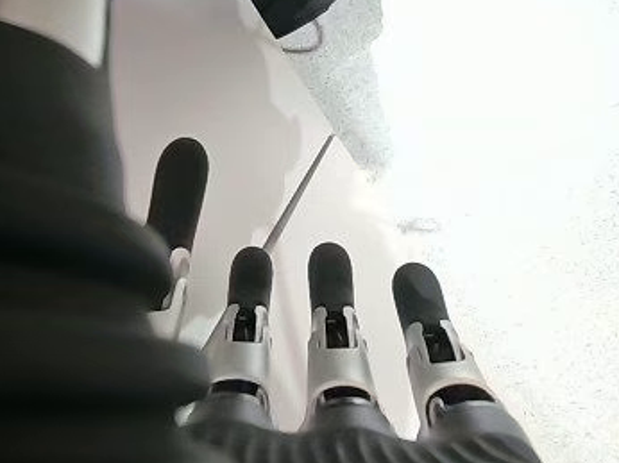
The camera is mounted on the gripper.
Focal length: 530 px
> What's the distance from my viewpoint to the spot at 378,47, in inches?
Looks like 23.0 inches.
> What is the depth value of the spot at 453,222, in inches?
Estimated at 24.6 inches.
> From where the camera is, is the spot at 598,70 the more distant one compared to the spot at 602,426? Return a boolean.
False
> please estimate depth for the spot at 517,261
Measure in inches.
Its depth is about 24.6 inches.
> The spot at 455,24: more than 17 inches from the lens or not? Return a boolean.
True
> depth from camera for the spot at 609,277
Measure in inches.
Somewhere near 24.1 inches.
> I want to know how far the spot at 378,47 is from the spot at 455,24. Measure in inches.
roughly 3.3 inches
